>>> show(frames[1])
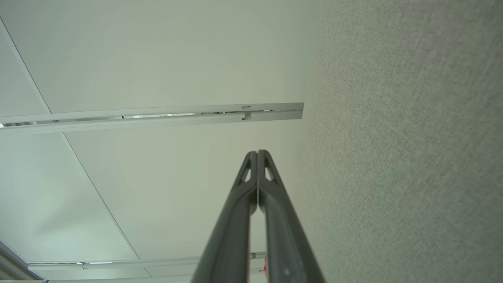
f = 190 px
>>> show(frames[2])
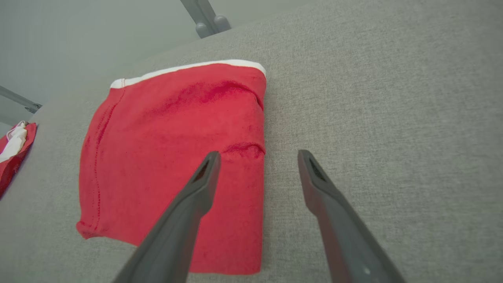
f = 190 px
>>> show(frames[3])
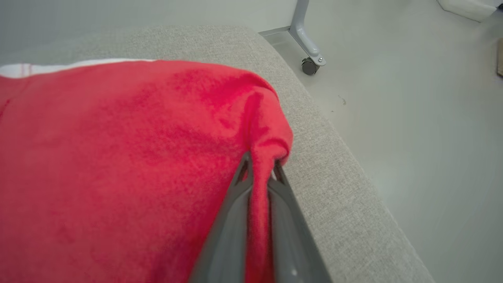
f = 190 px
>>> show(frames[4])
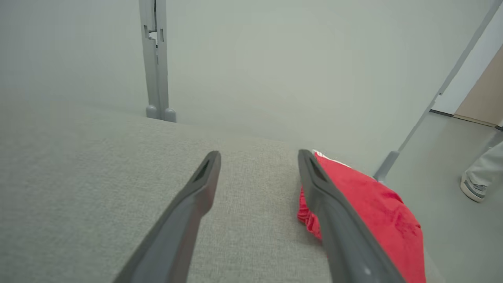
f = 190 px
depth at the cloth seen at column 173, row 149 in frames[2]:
15.6 centimeters
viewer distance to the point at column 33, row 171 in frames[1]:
82.0 centimeters
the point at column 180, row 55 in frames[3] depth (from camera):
20.2 centimeters
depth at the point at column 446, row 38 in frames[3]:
91.8 centimeters
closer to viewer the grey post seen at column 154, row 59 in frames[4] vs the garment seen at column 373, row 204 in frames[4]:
the garment
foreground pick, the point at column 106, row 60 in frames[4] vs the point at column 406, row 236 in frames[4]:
the point at column 406, row 236 in frames[4]
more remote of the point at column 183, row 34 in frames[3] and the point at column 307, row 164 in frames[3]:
the point at column 183, row 34 in frames[3]
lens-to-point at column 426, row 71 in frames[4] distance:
64.9 centimeters
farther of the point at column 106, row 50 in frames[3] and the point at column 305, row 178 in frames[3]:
the point at column 106, row 50 in frames[3]
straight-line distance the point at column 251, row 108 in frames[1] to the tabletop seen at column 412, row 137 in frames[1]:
65.2 centimeters
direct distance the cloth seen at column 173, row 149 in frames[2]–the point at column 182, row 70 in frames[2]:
7.6 centimeters
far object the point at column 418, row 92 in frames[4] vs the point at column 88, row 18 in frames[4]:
the point at column 418, row 92 in frames[4]
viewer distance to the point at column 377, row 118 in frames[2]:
15.2 centimeters
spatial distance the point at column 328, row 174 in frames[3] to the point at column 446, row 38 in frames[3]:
129.3 centimeters
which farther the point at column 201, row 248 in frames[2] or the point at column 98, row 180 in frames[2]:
the point at column 98, row 180 in frames[2]
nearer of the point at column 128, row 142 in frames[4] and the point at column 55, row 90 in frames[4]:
the point at column 128, row 142 in frames[4]
